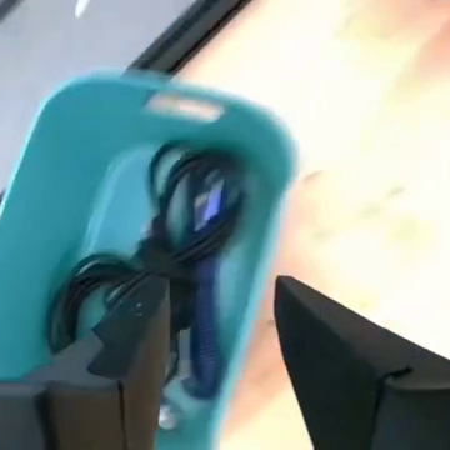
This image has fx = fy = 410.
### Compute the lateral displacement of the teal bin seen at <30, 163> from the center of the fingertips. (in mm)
Roughly 103 mm left for the teal bin seen at <30, 163>.

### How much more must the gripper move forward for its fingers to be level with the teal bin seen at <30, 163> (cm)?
15 cm or so.

